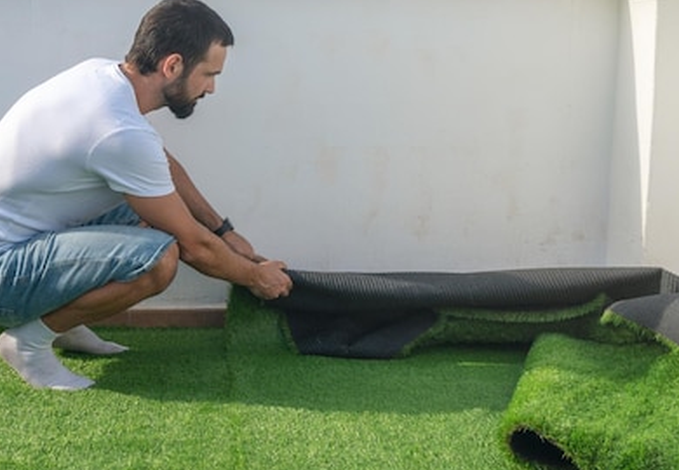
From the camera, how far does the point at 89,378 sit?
3564 millimetres

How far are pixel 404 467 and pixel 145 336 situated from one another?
67.6 inches

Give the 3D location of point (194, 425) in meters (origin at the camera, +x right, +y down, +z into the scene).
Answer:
(-0.46, 0.60, 3.13)

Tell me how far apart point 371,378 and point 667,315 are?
1060mm

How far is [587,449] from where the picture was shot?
2.75 metres

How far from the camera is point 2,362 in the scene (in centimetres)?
376

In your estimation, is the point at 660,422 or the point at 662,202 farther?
the point at 662,202

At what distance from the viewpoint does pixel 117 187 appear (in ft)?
10.7

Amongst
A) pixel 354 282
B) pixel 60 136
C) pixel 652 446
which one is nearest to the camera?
pixel 652 446

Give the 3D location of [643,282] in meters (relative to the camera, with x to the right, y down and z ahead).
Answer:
(1.21, 0.19, 3.99)

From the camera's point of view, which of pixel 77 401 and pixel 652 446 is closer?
pixel 652 446

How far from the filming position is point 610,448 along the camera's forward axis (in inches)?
108

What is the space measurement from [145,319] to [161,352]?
0.43 m

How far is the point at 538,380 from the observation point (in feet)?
10.4

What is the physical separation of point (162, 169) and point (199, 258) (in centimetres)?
35

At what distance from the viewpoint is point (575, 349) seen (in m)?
3.50

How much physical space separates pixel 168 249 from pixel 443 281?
125cm

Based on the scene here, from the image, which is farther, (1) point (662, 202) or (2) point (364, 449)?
(1) point (662, 202)

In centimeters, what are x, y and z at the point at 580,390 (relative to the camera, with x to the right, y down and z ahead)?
(73, 47, 303)

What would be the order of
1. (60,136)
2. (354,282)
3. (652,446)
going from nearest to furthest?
(652,446), (60,136), (354,282)

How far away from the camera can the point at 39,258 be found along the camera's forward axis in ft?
10.8

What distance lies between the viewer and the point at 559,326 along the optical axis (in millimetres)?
3950

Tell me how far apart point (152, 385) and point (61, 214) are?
0.69m
